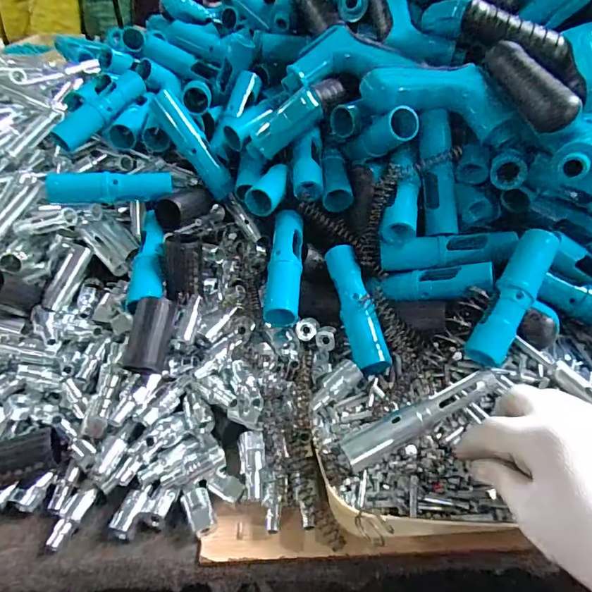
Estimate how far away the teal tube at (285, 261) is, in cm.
42.4
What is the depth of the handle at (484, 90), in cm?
41.3
